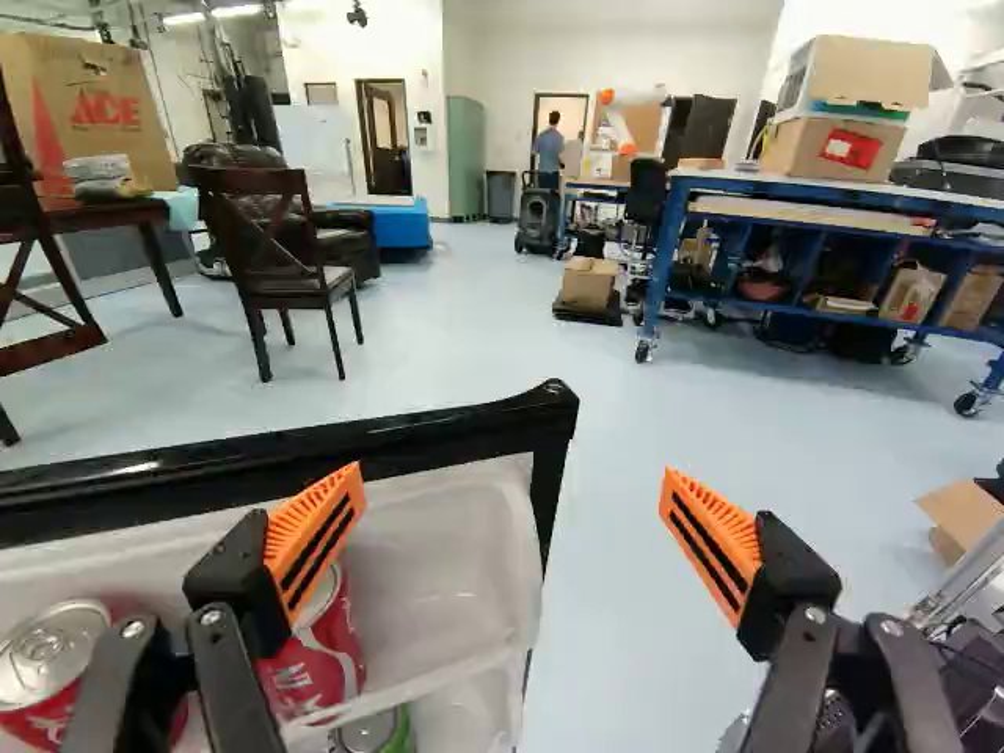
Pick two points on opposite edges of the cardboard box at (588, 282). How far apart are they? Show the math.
Physical span: about 38.1 cm
Edges: (563, 277), (612, 288)
Span in pixels = sqrt((612 - 563)^2 + (288 - 277)^2) = 50 px
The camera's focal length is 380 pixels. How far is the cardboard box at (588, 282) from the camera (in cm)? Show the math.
Distance = focal length * physical span / span in pixels = 380 * 38.1 / 50 = 289.6 cm
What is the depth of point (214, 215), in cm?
151.4
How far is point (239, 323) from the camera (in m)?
2.401
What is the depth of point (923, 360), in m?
2.537
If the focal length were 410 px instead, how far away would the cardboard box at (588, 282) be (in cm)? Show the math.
Distance = focal length * physical span / span in pixels = 410 * 38.1 / 50 = 312.4 cm
